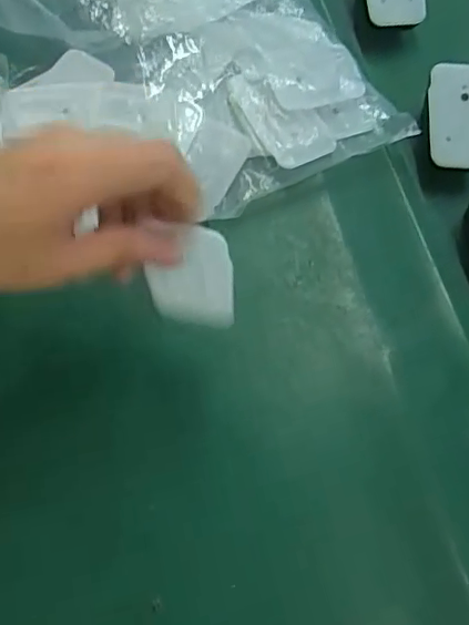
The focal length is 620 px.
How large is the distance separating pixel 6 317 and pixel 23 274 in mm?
113

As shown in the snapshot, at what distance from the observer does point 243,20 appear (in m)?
0.417

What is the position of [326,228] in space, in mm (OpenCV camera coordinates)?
(57, -52, 382)

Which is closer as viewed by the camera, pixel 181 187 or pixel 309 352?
pixel 181 187

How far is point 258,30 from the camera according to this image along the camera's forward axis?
1.352 feet

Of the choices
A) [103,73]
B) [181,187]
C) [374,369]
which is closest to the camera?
[181,187]

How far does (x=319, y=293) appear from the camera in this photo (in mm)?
370

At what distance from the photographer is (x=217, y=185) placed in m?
0.387

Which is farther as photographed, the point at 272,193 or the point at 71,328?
the point at 272,193

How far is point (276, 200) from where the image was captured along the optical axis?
40.4 cm

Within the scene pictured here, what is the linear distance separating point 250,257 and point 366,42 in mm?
194

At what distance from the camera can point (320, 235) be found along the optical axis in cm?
38.0

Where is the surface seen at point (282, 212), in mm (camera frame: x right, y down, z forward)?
(31, -65, 396)

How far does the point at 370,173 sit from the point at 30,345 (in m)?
0.238

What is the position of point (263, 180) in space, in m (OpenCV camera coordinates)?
(0.018, -0.085, 0.390)

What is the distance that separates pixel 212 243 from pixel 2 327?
157mm

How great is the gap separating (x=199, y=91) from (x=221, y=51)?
0.277 feet

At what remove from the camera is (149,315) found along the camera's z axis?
1.181ft

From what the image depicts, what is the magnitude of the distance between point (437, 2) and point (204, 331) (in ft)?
0.954

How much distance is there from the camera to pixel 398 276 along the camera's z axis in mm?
384

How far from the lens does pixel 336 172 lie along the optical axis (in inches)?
15.61

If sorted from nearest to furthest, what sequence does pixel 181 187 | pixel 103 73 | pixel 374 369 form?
pixel 181 187
pixel 374 369
pixel 103 73
